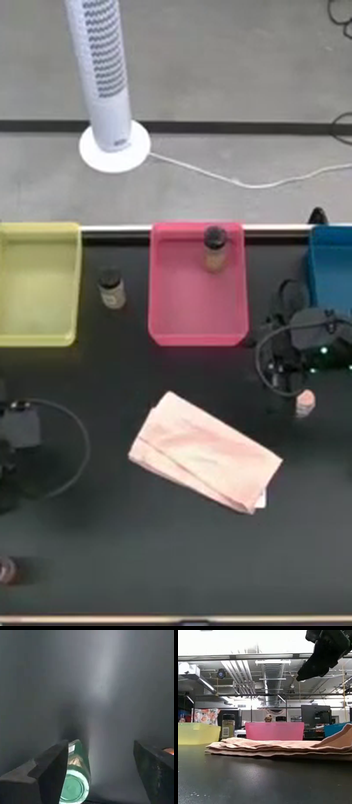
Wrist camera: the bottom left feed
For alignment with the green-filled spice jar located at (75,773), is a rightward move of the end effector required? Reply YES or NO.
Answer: NO
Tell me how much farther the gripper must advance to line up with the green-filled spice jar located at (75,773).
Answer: The green-filled spice jar located at (75,773) is 2.9 centimetres ahead.
